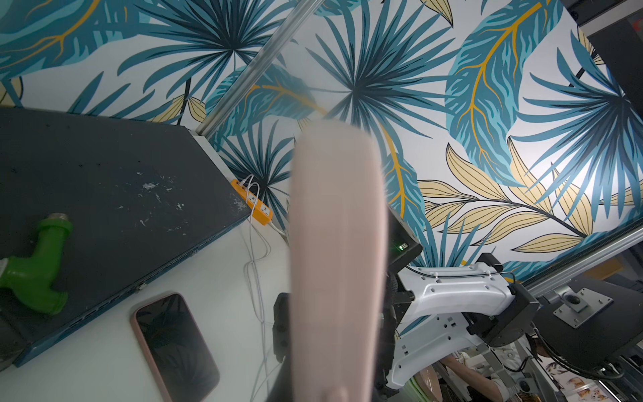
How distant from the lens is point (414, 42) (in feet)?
2.036

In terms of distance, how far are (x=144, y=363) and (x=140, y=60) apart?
50.6 centimetres

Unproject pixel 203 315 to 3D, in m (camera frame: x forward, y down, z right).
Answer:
(0.392, 0.189, -0.205)

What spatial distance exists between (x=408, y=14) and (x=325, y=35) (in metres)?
0.233

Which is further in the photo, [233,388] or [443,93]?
[443,93]

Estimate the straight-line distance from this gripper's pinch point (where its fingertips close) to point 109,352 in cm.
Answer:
33.9

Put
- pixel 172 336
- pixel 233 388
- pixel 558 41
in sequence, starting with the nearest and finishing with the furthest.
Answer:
1. pixel 172 336
2. pixel 233 388
3. pixel 558 41

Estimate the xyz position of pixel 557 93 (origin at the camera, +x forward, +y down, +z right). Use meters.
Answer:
(0.575, -0.257, 0.607)

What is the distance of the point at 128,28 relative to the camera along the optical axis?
1.291 ft

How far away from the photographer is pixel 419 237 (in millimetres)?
719

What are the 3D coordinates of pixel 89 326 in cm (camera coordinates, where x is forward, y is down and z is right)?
(27.6, 14.5, -28.5)

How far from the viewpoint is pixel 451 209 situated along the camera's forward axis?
26.93 inches

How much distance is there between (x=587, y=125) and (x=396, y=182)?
485 millimetres

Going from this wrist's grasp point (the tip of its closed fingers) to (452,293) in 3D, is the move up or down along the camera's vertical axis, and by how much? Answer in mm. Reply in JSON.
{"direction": "down", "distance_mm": 67}

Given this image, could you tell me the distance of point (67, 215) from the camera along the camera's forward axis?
0.942 ft

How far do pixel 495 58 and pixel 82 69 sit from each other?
90.3 centimetres

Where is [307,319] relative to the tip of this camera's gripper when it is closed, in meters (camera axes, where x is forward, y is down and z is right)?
(-0.033, -0.020, -0.004)

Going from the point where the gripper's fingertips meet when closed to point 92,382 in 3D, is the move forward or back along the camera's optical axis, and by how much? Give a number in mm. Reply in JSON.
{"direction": "forward", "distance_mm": 155}

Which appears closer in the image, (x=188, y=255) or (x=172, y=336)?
(x=172, y=336)

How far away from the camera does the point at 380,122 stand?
0.675 meters

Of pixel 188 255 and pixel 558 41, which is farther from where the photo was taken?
pixel 558 41

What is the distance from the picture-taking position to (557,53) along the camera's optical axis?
55.9 centimetres

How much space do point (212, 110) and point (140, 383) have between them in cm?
68.6

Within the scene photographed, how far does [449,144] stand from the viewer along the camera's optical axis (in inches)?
25.55

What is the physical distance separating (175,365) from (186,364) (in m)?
0.015

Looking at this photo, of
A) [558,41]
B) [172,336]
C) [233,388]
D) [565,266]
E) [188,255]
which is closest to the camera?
[172,336]

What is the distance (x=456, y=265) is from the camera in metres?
0.718
